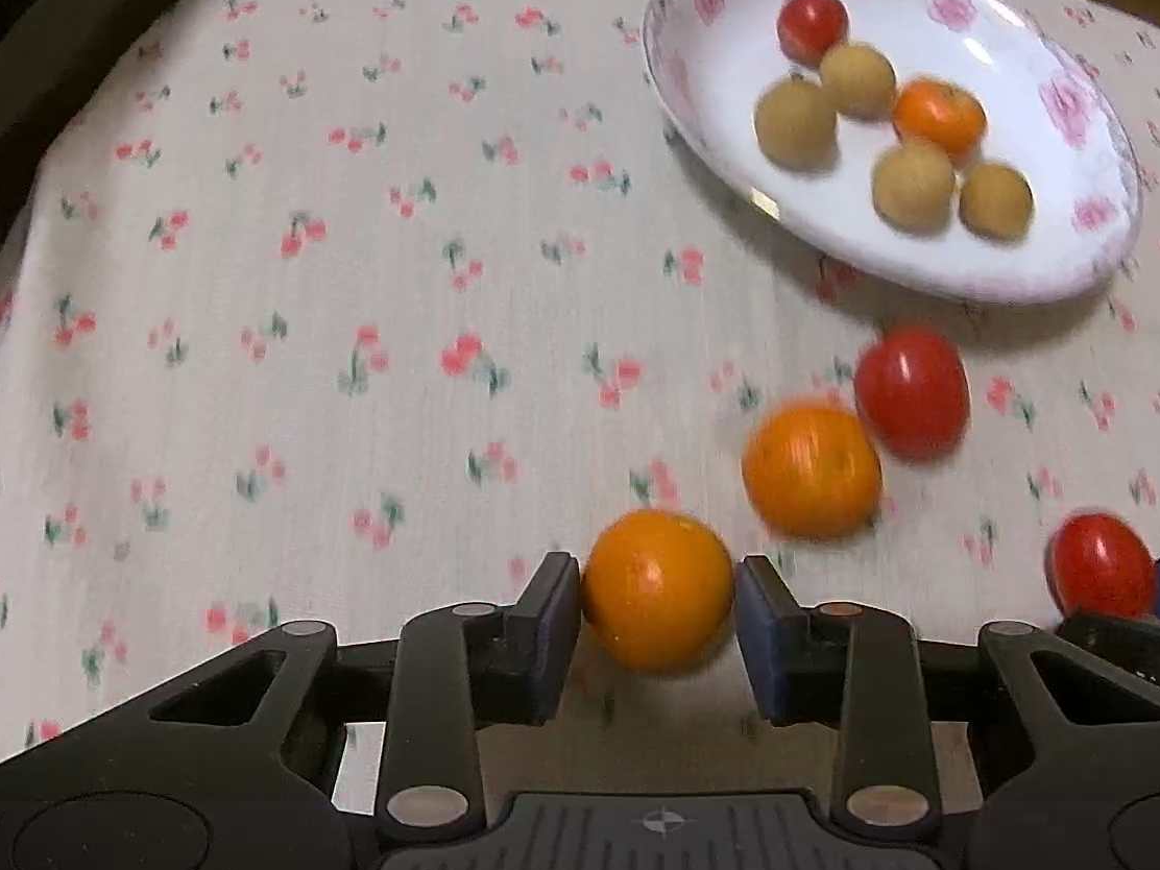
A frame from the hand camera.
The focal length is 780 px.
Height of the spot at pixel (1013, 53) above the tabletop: 2 cm
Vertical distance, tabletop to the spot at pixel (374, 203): 0 cm
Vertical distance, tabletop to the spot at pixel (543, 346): 0 cm
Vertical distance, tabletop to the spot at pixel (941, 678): 9 cm
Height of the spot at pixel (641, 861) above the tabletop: 12 cm
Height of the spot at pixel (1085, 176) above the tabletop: 2 cm
